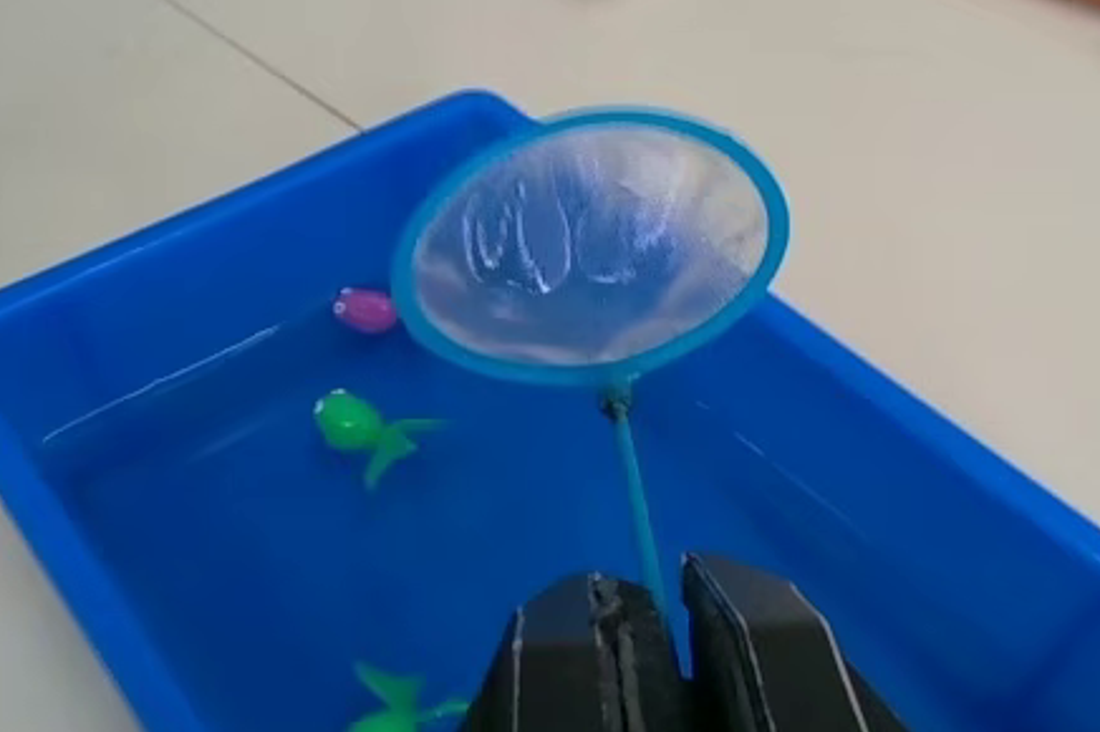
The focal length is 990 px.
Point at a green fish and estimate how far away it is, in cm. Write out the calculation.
Location: (349, 425)
Opposite edges: (344, 388), (405, 456)
Apparent size = √((405 − 344)² + (456 − 388)²) = 91 px
Physical size ≈ 3.0 cm
Distance = focal length × physical size / apparent size = 990 × 3.0 / 91 = 32.6 cm
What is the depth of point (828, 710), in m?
0.067
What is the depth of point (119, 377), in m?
0.305
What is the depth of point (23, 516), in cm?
23.5
